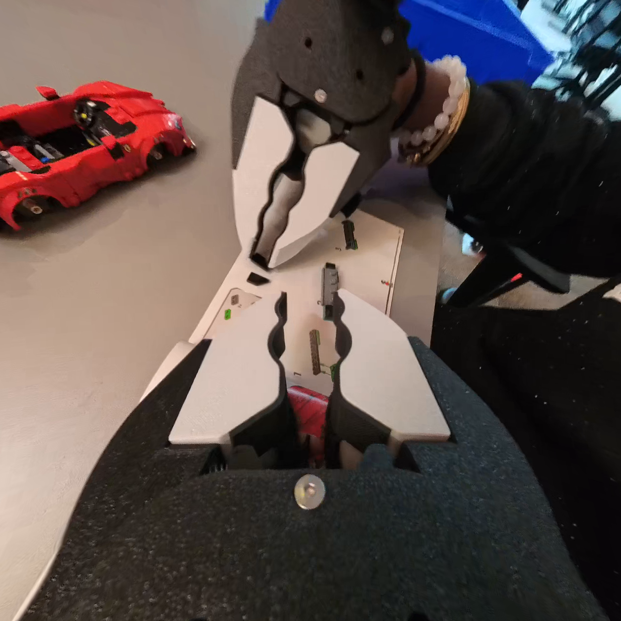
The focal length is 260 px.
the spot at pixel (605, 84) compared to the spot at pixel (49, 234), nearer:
the spot at pixel (49, 234)
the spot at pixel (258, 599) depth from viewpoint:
38 millimetres
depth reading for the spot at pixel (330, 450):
147 millimetres
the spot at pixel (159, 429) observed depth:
65 millimetres
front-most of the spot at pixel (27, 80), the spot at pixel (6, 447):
the spot at pixel (6, 447)
